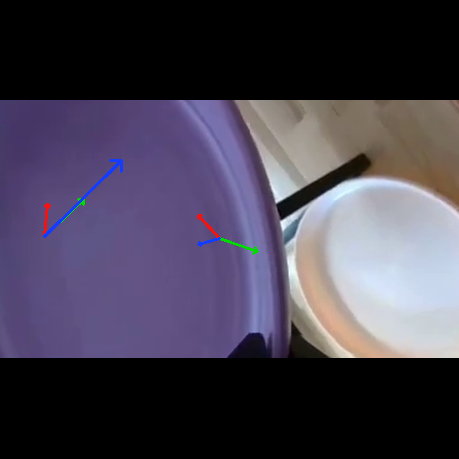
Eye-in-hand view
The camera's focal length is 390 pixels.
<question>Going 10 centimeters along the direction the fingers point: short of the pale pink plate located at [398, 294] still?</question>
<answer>yes</answer>
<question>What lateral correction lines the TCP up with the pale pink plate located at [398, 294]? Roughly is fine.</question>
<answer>13 centimeters to the right</answer>
